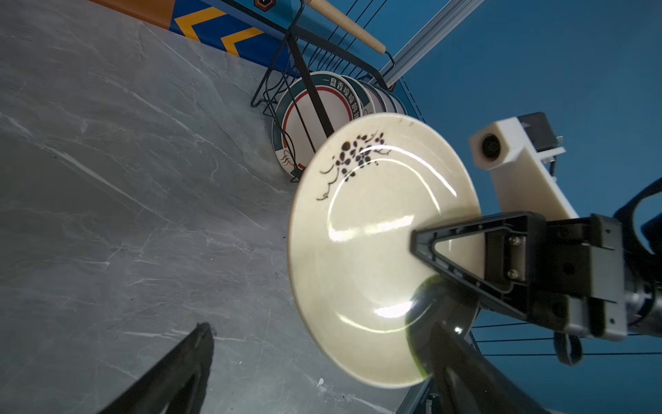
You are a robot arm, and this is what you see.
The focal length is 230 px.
In the real scene, point (548,104) and point (581,383) are separated by 0.599 metres, point to point.
The z-distance from the camera to point (581,383) is 0.531 metres.
In the real scene, point (287,162) and point (181,281) are separated by 0.255 metres, point to point.
Weighing point (97,207) against point (548,104) for camera distance, the nearer is point (97,207).
The estimated depth of point (79,210) from the camera is 0.239 metres.
